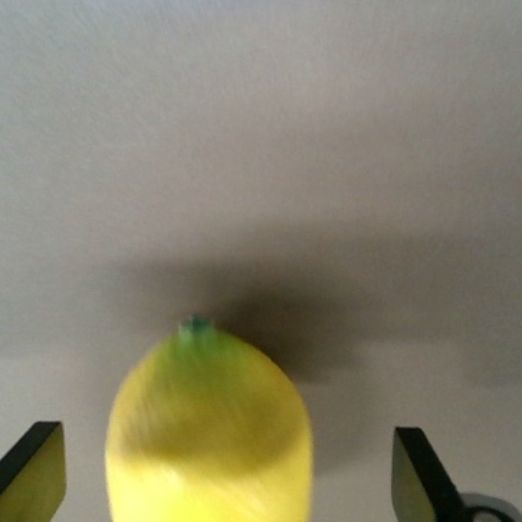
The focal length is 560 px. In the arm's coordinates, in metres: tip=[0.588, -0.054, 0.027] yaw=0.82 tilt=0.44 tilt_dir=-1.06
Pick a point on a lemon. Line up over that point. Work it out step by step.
Lemon: pixel (207, 460)
Spot straight below the gripper: (229, 454)
Gap right in the image ≈ -0.001 m
Gap up in the image ≈ 0.019 m
Image right, in the arm's axes = (cos(yaw), sin(yaw)) = (cos(0.82), sin(0.82)) = (0.682, 0.731)
Image up, in the arm's axes = (-sin(yaw), cos(yaw)) = (-0.731, 0.682)
Move = gap right × image right + gap up × image up = -0.001 × (0.682, 0.731) + 0.019 × (-0.731, 0.682) = (-0.015, 0.012) m
New position = tip + move = (0.588, -0.054) + (-0.015, 0.012) = (0.573, -0.042) m
Distance to move = √((-0.015)² + 0.012²) = 0.019 m
Already lined up (within 0.02 m)? 0.019 < 0.02, so yes
